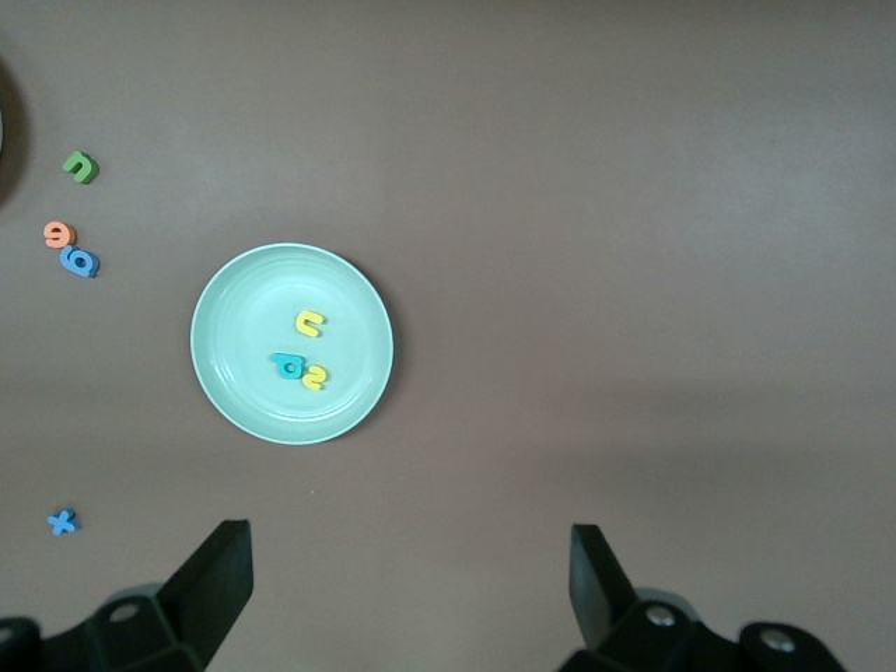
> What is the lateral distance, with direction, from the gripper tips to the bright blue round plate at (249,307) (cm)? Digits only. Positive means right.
-18.7
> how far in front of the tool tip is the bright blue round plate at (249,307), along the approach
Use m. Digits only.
0.386
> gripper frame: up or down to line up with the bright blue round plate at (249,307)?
up
